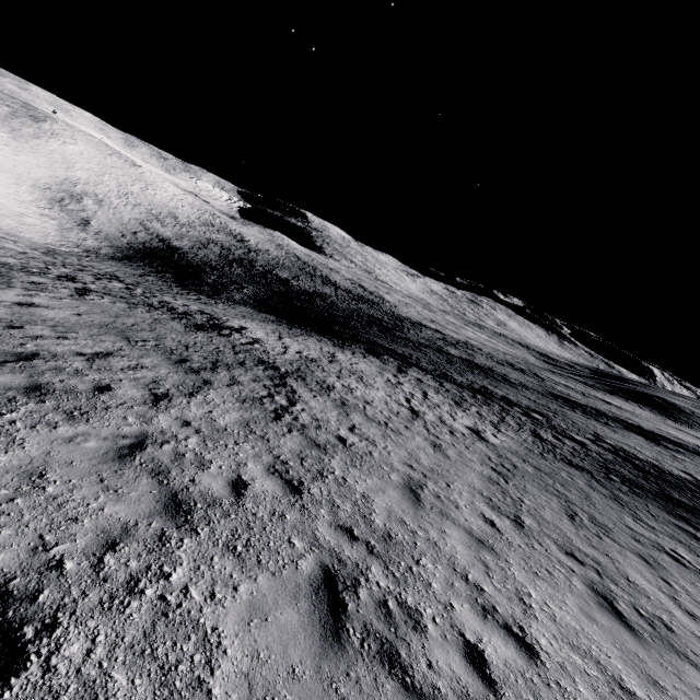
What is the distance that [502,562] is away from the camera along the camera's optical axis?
670 cm

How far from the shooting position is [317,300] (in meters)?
67.2

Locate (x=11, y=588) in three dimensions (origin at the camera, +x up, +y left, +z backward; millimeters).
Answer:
(-2204, 3123, -3229)

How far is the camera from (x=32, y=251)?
1364 inches

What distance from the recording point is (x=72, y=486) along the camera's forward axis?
4672 mm

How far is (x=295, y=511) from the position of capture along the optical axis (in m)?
5.89

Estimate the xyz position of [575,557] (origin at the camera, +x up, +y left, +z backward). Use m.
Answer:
(-4.75, -5.18, -8.02)

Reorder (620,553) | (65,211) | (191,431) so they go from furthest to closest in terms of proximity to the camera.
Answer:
(65,211)
(620,553)
(191,431)

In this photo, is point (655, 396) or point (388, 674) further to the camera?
point (655, 396)

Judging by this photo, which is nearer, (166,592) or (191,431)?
(166,592)

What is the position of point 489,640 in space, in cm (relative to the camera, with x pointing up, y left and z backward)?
(-393, -189, -473)

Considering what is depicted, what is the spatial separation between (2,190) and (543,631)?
267 feet

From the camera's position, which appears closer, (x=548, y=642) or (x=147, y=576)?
(x=147, y=576)

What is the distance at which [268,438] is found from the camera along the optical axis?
27.0ft

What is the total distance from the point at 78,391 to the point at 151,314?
1215 centimetres

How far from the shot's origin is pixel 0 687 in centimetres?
258

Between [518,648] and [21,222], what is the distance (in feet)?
226

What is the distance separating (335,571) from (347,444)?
469 cm

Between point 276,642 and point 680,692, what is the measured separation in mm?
6146

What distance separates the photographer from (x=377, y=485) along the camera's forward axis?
788 centimetres

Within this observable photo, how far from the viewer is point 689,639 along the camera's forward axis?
21.4ft

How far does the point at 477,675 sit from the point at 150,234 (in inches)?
3380

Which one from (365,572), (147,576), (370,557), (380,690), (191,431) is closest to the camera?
(380,690)
